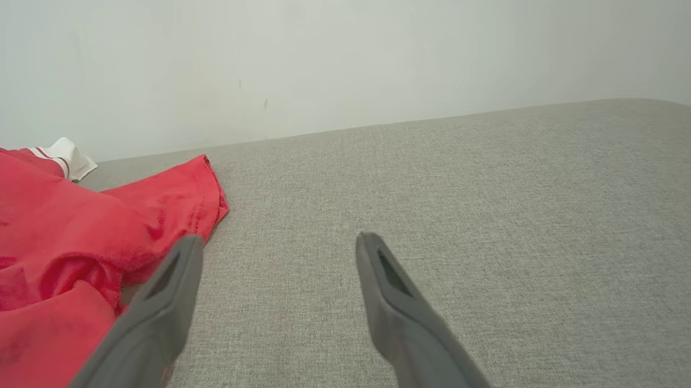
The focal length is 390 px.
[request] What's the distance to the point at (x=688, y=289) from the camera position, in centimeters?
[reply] approximately 20.4 centimeters
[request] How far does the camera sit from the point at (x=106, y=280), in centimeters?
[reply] approximately 20.1 centimeters
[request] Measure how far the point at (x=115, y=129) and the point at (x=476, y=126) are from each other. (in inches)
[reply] approximately 21.7 inches
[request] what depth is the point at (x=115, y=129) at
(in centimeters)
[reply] approximately 60.4 centimeters
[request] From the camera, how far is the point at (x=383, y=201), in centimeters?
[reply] approximately 28.9 centimeters
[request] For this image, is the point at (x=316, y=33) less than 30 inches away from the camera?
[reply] yep
